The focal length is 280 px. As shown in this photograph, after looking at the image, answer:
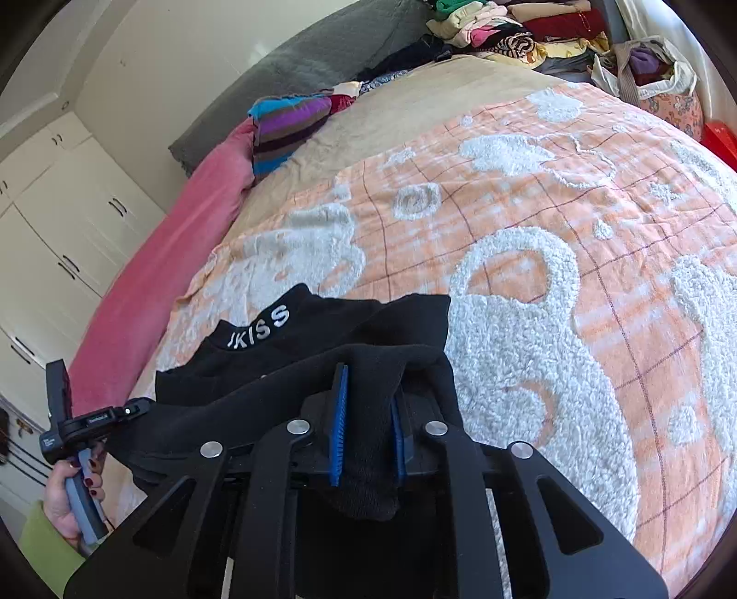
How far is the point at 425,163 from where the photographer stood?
34.6cm

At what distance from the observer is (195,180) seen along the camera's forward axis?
0.778m

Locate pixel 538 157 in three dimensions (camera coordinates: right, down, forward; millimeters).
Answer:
(183, -154, 230)

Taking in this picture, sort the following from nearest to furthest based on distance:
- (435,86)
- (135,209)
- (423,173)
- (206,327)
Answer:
(423,173)
(206,327)
(435,86)
(135,209)

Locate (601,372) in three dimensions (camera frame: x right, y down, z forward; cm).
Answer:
(12.4, 3.6, 10.7)

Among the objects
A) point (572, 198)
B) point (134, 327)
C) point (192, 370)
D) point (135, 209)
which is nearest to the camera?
point (572, 198)

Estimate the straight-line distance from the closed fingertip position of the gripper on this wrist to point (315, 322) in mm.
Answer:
118

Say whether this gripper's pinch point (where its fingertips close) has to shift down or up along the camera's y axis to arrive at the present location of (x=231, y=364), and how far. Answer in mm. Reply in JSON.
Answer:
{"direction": "down", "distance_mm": 27}

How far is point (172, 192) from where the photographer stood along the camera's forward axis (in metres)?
2.103

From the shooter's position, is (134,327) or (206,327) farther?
(134,327)

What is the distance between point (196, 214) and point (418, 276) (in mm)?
744

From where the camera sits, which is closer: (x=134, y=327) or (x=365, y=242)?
(x=365, y=242)

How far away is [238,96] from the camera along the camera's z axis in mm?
1412

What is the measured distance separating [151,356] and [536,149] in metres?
0.856

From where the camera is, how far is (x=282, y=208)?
1.750ft

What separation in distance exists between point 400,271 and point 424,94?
2.300ft

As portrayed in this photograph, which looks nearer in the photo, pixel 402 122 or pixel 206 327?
pixel 206 327

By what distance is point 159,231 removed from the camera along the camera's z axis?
65.4 cm

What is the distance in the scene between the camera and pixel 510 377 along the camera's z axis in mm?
140

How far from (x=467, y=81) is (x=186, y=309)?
89.6 cm

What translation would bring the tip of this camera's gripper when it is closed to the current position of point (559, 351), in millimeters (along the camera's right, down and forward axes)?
(107, -10, 0)

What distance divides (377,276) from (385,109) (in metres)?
0.715

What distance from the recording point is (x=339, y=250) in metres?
0.317

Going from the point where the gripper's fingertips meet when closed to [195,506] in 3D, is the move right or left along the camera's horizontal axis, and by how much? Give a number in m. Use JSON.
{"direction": "left", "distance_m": 0.040}

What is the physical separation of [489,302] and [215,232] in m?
0.769

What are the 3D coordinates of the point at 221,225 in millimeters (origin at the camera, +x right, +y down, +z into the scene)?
(-424, -228, 733)

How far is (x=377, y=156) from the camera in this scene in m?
0.454
